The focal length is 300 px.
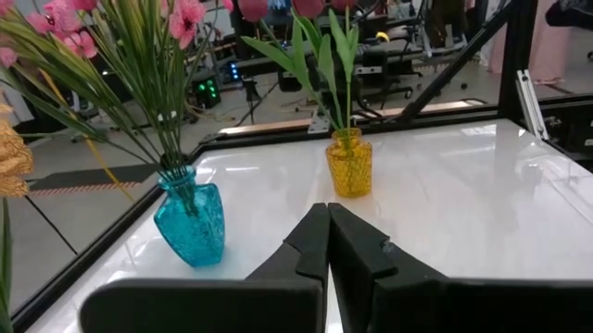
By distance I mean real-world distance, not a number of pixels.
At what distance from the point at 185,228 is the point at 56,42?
0.730 ft

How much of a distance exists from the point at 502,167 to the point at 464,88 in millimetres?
3757

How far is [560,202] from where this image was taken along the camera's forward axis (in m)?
0.39

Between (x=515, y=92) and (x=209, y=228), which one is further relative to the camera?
(x=515, y=92)

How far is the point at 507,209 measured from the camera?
39.5cm

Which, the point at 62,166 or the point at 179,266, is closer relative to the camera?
the point at 179,266

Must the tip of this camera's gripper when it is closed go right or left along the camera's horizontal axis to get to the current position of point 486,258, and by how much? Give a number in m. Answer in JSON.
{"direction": "right", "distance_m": 0.198}

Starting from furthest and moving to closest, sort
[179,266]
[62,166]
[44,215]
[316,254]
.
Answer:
1. [62,166]
2. [44,215]
3. [179,266]
4. [316,254]

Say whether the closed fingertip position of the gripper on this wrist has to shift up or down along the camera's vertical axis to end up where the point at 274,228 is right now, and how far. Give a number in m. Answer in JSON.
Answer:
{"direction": "down", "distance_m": 0.069}

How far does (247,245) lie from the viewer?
16.77 inches

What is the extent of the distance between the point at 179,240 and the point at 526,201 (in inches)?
18.08

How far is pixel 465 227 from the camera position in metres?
0.38

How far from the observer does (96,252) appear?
0.45 m

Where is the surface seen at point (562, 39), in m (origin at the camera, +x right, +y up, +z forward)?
(2.723, 1.346, 3.068)

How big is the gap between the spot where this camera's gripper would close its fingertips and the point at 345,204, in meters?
0.37

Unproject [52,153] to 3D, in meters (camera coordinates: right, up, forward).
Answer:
(-3.711, 0.249, 4.472)

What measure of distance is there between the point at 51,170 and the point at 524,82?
4.79 m

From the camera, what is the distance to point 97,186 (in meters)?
3.03

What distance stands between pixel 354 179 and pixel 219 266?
9.29 inches

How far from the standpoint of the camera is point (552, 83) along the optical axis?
3339 millimetres

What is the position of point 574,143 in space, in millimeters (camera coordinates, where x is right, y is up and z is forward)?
(603, 57, 651)

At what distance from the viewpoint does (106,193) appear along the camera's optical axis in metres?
2.85

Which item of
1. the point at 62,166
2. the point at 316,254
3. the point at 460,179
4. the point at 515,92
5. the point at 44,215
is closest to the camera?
the point at 316,254

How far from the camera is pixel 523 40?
58.3cm

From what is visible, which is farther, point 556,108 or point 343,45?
point 556,108

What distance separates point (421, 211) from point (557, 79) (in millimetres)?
4137

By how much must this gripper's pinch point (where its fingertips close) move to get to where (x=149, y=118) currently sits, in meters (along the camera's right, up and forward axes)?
(-0.168, 0.073, 0.206)
